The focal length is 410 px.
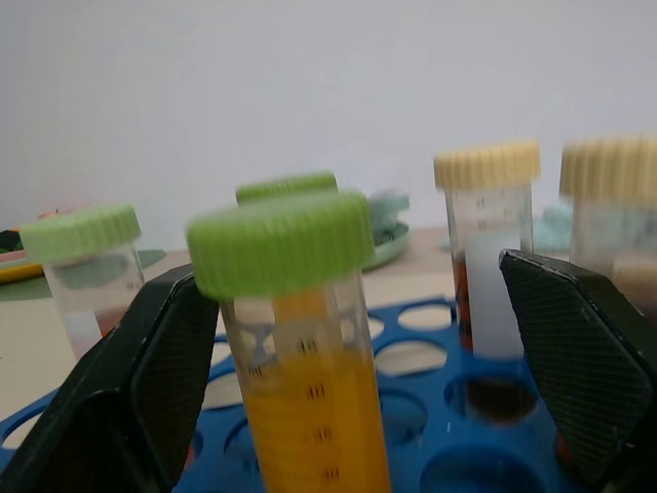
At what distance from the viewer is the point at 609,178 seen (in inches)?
3.59

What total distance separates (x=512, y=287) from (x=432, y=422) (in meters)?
0.05

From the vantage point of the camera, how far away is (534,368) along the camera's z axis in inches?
3.26

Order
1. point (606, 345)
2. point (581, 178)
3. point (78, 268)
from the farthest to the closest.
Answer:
point (78, 268) > point (581, 178) > point (606, 345)

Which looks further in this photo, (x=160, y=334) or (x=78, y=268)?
(x=78, y=268)

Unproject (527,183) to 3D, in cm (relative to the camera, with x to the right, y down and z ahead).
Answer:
(7.1, -2.1, 14.0)

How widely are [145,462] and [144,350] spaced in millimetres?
17

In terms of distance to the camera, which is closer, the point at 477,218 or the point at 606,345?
the point at 606,345

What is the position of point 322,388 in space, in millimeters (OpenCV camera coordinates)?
(0, 28, 78)

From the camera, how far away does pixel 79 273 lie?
137mm

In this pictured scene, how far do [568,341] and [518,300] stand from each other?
2.0 centimetres

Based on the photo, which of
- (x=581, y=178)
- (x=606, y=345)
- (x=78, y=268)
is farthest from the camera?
(x=78, y=268)

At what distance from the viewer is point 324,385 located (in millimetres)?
78

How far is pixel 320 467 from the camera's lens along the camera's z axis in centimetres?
8.1

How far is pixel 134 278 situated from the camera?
0.15 metres

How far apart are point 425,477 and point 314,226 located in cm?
7.9

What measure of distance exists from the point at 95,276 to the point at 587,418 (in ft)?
0.47

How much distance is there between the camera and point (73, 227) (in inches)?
5.16

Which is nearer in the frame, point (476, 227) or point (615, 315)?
point (615, 315)

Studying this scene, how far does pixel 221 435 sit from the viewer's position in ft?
0.42

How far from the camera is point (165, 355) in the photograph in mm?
64

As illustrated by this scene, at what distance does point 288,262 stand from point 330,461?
4.4 centimetres

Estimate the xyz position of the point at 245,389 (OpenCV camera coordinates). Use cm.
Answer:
(-1.6, 3.0, 8.4)
